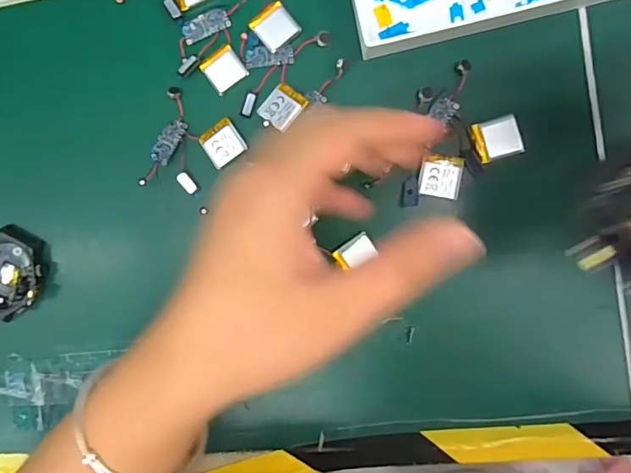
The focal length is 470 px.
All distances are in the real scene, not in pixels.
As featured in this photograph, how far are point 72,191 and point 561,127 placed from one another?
1.185 ft

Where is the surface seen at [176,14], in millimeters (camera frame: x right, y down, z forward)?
(-83, -130, 263)

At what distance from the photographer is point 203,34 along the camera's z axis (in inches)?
10.48

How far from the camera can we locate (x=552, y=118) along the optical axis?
26.0 cm

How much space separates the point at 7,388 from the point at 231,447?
0.493 ft

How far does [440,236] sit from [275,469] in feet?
0.608

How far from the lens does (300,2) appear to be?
264mm

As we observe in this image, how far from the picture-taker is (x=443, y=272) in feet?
0.526

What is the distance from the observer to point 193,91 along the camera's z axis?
27.1 cm

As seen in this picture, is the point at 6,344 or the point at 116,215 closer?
the point at 6,344

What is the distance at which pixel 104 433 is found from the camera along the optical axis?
0.628 ft

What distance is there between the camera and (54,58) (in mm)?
338

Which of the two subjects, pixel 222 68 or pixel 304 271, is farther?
pixel 222 68

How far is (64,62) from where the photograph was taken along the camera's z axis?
1.123 ft

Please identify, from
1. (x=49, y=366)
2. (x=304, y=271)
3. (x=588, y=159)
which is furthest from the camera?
(x=49, y=366)

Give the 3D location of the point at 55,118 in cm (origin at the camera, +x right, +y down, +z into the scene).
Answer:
(-21.4, -9.7, 36.1)

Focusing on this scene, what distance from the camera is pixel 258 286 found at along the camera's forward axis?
16.4cm

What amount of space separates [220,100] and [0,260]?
172 millimetres

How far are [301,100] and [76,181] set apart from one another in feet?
0.772

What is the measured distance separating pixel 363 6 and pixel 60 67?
240mm

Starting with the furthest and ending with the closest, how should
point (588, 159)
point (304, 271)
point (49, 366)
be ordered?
point (49, 366) → point (588, 159) → point (304, 271)

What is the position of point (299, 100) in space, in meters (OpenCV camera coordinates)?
(-0.010, -0.077, 0.261)
